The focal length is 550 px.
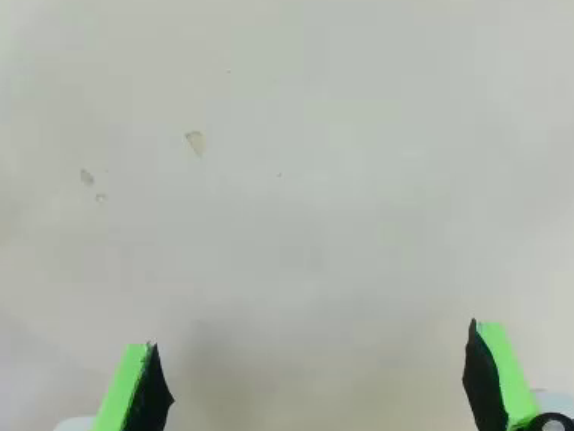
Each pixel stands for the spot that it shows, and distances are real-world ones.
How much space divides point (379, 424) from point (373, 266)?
6.9 cm

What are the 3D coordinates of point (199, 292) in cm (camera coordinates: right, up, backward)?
(-3.9, -3.5, -24.3)

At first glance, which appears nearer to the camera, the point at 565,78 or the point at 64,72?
the point at 565,78

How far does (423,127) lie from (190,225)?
0.368ft

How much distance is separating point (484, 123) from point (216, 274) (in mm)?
136

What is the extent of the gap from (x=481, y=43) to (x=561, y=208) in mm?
82

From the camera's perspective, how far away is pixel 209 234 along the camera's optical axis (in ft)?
0.802

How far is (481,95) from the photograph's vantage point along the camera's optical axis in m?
0.231

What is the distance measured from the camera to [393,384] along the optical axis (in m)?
0.227

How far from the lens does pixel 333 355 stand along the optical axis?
23.2 cm

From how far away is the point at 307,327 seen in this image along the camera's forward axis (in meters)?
0.235

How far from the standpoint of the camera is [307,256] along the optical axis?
0.779ft

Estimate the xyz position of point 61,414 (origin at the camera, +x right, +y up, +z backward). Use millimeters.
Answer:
(-110, -101, -249)

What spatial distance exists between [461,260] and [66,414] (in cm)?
20.0

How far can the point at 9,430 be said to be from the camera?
252 mm

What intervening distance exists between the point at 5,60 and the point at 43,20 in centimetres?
3.1

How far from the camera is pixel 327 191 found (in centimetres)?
23.8

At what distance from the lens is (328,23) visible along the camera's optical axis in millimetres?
244

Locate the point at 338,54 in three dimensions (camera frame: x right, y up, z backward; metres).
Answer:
(0.024, 0.072, -0.242)
